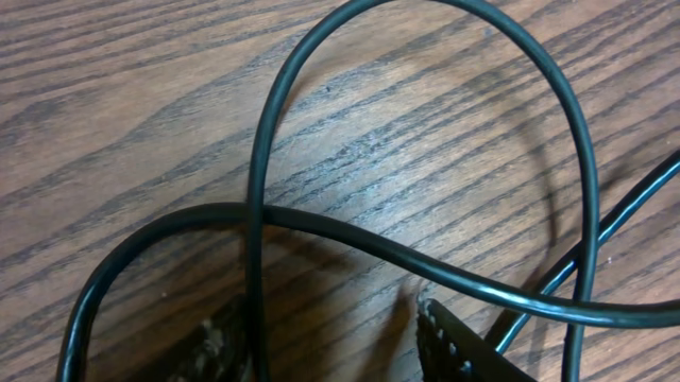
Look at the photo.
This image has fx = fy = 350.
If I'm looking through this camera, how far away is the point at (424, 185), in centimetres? 11.1
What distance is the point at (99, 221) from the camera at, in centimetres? 9.8
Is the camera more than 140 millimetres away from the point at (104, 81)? no
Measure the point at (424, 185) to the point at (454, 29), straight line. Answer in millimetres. 57
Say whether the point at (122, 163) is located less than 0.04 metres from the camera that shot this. no
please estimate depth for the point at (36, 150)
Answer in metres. 0.099
